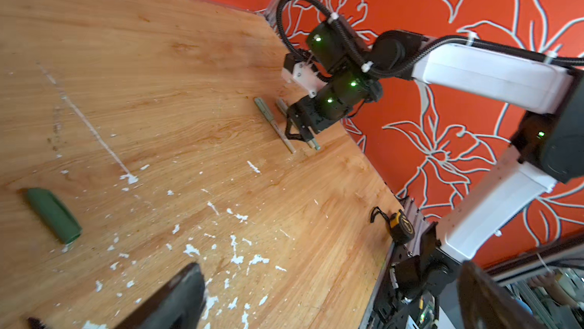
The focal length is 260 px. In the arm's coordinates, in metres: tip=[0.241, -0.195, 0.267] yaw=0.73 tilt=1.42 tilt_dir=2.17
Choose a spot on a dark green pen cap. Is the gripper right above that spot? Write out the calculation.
Dark green pen cap: pixel (47, 206)
Spot straight below the gripper: below the image
Error right in the image ≈ -0.133 m
Error up in the image ≈ 0.107 m
Image right, in the arm's axes = (cos(yaw), sin(yaw)) = (cos(0.73), sin(0.73)) = (0.745, 0.667)
Image up, in the arm's axes = (-sin(yaw), cos(yaw)) = (-0.667, 0.745)
Move = error right × image right + error up × image up = -0.133 × (0.745, 0.667) + 0.107 × (-0.667, 0.745) = (-0.170, -0.009) m
New position = tip + move = (0.241, -0.195) + (-0.170, -0.009) = (0.071, -0.204) m
Distance to move = √((-0.170)² + (-0.009)²) = 0.170 m
Lined up (within 0.02 m)? 0.170 ≥ 0.02, so no
